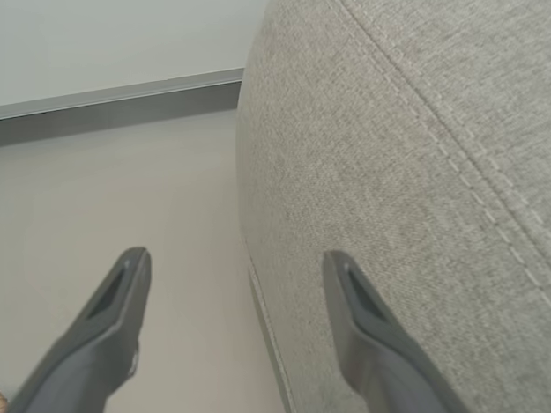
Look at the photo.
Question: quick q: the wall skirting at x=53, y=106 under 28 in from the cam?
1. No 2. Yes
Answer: 2

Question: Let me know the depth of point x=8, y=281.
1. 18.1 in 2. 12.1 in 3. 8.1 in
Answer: 1

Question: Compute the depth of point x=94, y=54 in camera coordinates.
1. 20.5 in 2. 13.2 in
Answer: 1

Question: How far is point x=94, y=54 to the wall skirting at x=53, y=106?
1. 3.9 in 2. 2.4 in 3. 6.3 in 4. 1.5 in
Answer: 1

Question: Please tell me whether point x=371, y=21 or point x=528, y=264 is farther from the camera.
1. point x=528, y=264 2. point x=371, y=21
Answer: 2

